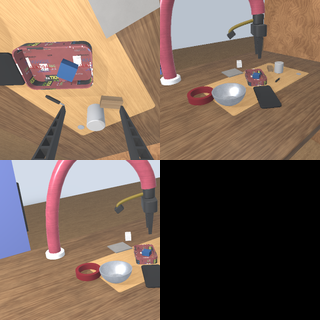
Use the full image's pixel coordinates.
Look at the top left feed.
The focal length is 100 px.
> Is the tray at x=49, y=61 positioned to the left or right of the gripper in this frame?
left
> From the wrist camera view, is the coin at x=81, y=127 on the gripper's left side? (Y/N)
Y
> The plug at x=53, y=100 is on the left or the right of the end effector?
left
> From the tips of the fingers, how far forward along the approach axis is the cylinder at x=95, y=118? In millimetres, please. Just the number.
48
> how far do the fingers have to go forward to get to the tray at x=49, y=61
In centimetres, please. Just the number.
9.0
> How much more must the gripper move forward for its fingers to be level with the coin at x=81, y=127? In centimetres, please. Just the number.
9.1
